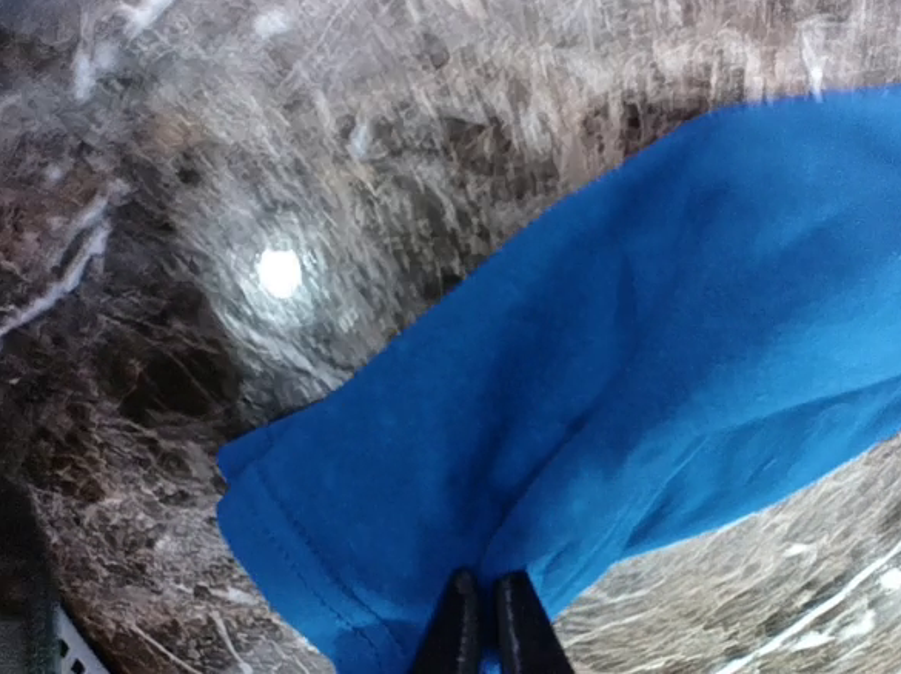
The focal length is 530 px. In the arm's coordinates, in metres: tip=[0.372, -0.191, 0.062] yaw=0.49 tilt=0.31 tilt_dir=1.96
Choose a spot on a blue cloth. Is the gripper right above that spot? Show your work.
Blue cloth: at (752, 303)
Spot straight below the gripper: (484, 523)
Gap right in the image ~ 0.064 m
Gap up in the image ~ 0.051 m
Image right, in the arm's axes = (cos(yaw), sin(yaw)) = (cos(0.49), sin(0.49)) = (0.882, 0.471)
Image up, in the arm's axes = (-sin(yaw), cos(yaw)) = (-0.471, 0.882)
Move = gap right * image right + gap up * image up = 0.064 * (0.882, 0.471) + 0.051 * (-0.471, 0.882) = (0.032, 0.075) m
New position = tip + move = (0.372, -0.191) + (0.032, 0.075) = (0.404, -0.116) m
Length of the move = sqrt(0.032**2 + 0.075**2) = 0.082 m
Lined up (within 0.02 m)? 0.082 >= 0.02, so no
